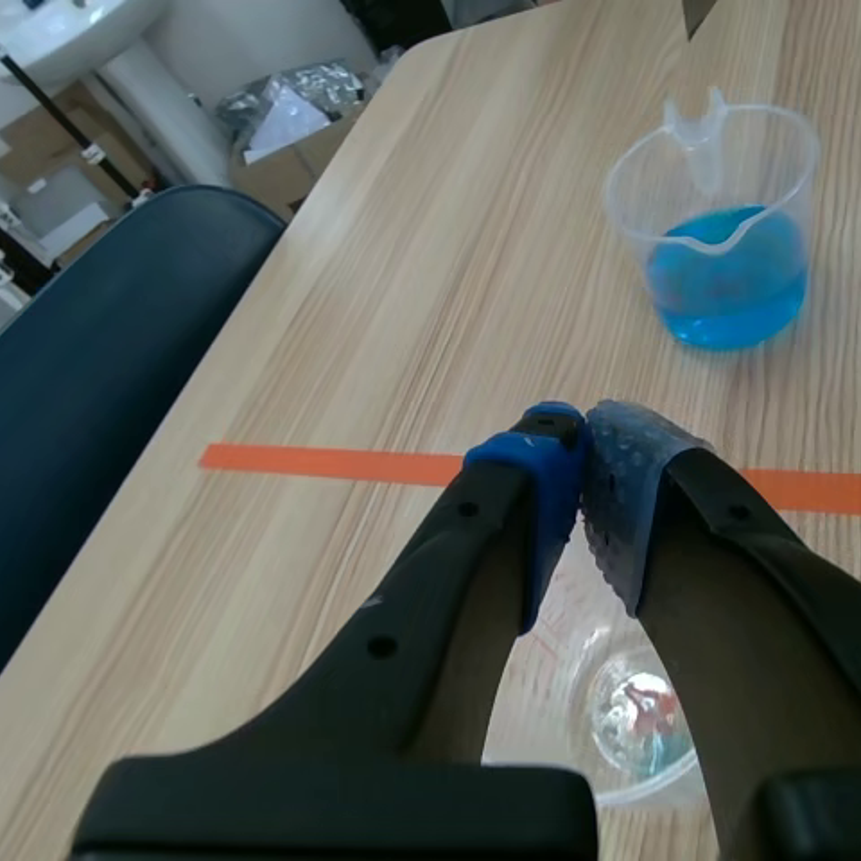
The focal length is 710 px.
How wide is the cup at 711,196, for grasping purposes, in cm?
Probably around 9.0 cm.
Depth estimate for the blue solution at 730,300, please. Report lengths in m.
Roughly 0.317 m.
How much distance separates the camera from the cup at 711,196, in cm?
About 36.5 cm.
